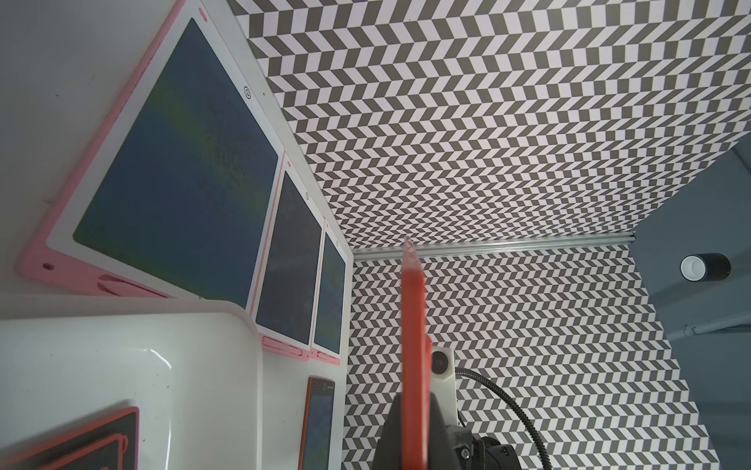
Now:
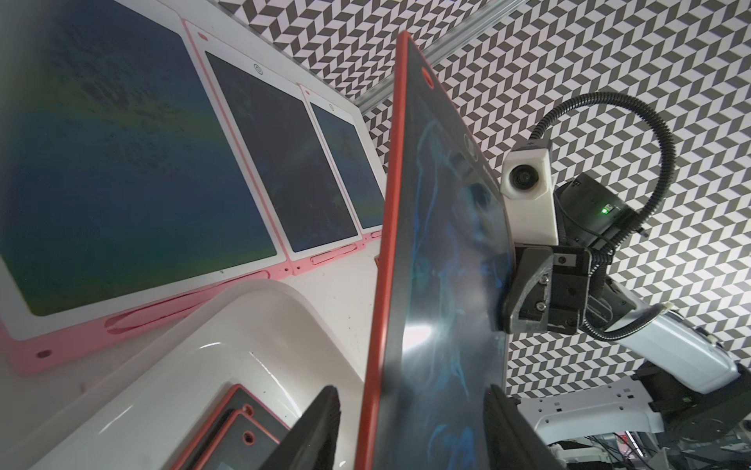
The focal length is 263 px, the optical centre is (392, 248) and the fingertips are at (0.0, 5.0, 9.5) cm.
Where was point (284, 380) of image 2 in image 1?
[173, 441]
